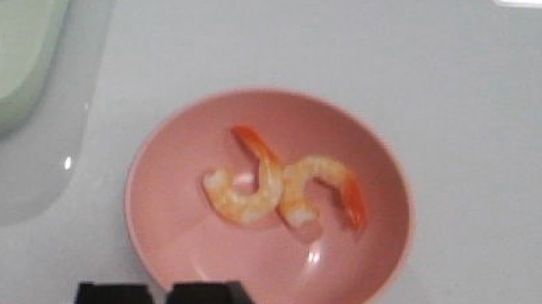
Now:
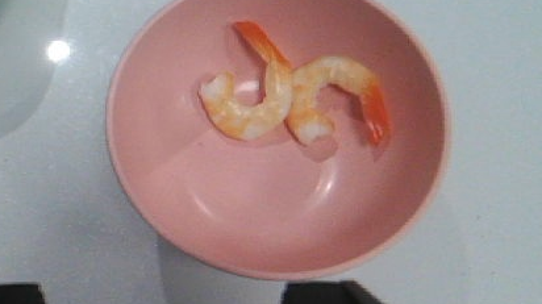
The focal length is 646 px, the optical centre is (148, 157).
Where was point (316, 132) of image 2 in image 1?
[303, 217]
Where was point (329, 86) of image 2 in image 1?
[314, 180]
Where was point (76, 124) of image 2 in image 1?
[95, 210]
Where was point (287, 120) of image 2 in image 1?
[278, 207]
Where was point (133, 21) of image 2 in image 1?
[146, 125]
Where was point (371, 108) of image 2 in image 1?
[350, 198]
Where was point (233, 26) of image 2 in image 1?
[231, 130]
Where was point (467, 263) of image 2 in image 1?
out of view
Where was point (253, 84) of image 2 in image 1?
[248, 177]
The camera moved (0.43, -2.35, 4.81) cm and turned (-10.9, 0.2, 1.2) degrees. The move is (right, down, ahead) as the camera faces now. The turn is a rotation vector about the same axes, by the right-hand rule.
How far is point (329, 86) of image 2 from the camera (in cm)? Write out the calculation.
In image 1: (314, 180)
Lens distortion: small
Corrected for the turn = (314, 180) rotated by (10.9, -0.2, -1.2) degrees = (313, 53)
Disparity in y = 53 - 86 = -33 px
Pixels from centre = 53 - 157 = -104 px
Depth = (focal length * move down - pixels from centre * move ahead) / disparity = (646 * (-2.35) - (-104) * 4.81) / (-33) = (-1518.1 - (-500.24)) / (-33) = -1017.86 / (-33) = 30.8 cm
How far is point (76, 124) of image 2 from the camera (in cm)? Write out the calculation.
In image 1: (95, 210)
Lens distortion: small
Corrected for the turn = (95, 210) rotated by (10.9, -0.2, -1.2) degrees = (92, 88)
Disparity in y = 88 - 124 = -36 px
Pixels from centre = 88 - 157 = -69 px
Depth = (focal length * move down - pixels from centre * move ahead) / disparity = (646 * (-2.35) - (-69) * 4.81) / (-36) = (-1518.1 - (-331.89)) / (-36) = -1186.21 / (-36) = 33.0 cm
